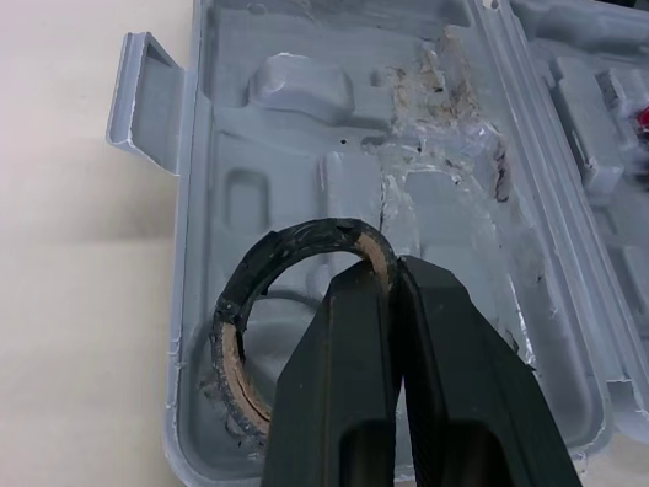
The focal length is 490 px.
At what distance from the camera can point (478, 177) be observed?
186 millimetres

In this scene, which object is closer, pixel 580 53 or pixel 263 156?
pixel 263 156

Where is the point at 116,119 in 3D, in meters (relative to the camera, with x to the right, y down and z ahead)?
(-0.056, -0.033, 0.131)

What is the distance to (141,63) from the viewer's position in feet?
0.454

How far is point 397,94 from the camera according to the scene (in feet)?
0.629

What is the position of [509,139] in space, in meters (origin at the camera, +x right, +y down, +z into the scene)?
(0.070, -0.039, 0.177)

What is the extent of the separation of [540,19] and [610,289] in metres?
0.142

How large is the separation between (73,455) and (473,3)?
8.71 inches

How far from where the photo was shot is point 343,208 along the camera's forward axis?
0.507 feet

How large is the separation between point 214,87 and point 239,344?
0.115 metres

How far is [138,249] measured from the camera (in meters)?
0.158

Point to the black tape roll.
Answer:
[295, 237]

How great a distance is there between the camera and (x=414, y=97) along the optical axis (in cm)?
19.3

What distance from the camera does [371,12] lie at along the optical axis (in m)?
0.211

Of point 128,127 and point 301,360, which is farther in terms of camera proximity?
point 128,127

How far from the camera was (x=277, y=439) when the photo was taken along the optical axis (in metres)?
0.061

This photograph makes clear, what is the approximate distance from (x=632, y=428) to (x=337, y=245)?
117 mm
